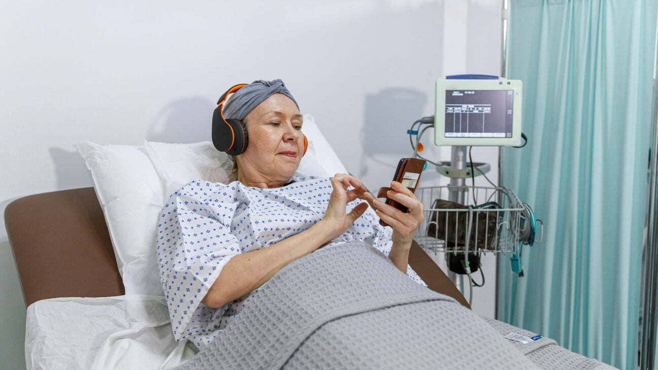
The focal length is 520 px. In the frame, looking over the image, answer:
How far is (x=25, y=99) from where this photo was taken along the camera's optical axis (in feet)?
4.95

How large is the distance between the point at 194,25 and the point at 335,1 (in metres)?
0.58

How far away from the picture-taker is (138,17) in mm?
1655

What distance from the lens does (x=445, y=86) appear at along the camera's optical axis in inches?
67.4

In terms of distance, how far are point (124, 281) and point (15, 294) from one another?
0.53 m

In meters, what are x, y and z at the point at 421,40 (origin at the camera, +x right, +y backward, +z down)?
(0.40, -2.25, -0.63)

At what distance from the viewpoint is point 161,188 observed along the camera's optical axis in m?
1.41

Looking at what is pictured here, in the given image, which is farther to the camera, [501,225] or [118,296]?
[501,225]

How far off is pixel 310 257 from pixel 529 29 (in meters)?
1.42

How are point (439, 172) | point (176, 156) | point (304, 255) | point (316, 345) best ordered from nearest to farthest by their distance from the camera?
point (316, 345)
point (304, 255)
point (176, 156)
point (439, 172)

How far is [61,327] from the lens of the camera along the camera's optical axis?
113 centimetres

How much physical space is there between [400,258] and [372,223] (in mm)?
131

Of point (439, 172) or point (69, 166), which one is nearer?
point (69, 166)

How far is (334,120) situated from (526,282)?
1007 mm

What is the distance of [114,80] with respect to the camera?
5.38 feet

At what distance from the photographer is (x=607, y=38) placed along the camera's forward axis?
1718 mm

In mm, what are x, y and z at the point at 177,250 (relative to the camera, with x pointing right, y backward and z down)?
(-328, -1126, 142)

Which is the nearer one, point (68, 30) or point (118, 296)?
point (118, 296)

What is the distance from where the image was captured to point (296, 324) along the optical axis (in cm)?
91

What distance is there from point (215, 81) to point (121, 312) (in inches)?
35.6

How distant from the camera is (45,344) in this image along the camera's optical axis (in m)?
1.08

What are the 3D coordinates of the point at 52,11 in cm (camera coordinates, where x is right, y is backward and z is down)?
(-81, -152, -51)

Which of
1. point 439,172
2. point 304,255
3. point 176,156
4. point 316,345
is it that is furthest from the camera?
point 439,172
